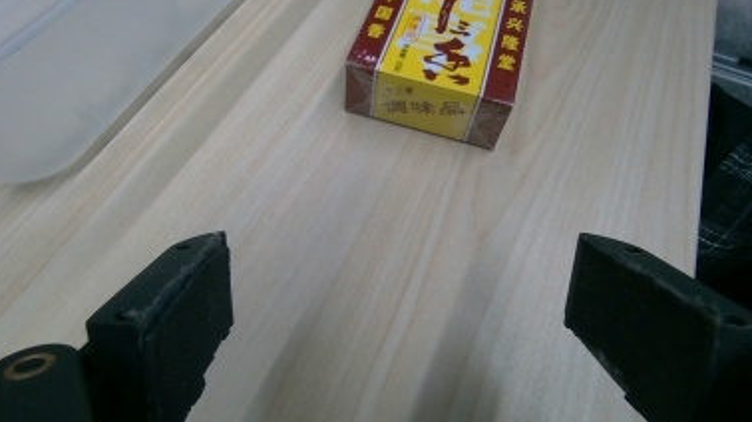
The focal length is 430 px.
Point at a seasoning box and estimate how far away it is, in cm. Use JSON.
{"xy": [436, 52], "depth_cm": 15.1}
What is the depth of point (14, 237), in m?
0.14
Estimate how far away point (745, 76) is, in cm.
121.1
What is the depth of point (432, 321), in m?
0.13
